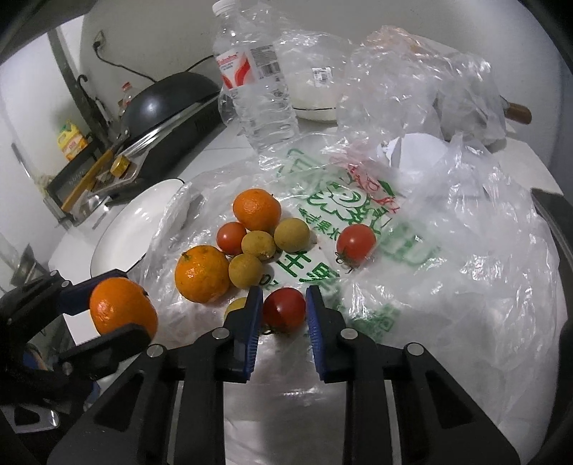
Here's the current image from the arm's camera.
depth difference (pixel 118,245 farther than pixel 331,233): 3.5 inches
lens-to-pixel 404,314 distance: 4.3 inches
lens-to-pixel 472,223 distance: 4.8 inches
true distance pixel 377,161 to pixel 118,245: 13.6 inches
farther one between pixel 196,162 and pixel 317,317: pixel 196,162
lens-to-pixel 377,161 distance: 6.1 inches
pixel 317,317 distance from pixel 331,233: 3.7 inches
